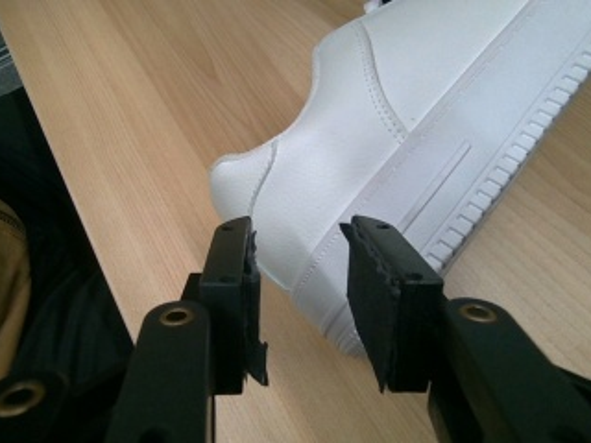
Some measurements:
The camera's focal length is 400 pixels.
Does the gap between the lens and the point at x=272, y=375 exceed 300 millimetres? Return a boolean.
false
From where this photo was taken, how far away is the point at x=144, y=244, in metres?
It's 0.227 metres away.
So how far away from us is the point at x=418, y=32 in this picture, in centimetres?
Around 16.1 centimetres.
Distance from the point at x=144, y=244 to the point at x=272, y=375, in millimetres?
About 103 millimetres.
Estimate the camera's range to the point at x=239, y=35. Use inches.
Maybe 11.3 inches.
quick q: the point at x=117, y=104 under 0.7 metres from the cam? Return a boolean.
true
